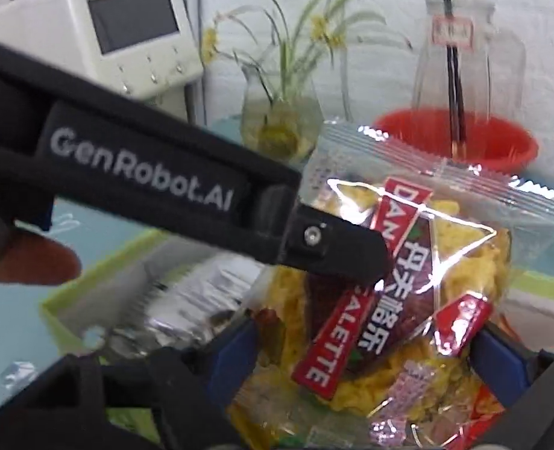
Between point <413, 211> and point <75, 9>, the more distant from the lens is point <75, 9>.
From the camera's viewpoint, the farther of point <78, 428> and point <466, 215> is point <466, 215>.
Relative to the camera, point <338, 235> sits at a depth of 11 cm.
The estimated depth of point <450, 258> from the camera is 13 cm.
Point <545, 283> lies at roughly 21 cm from the camera.
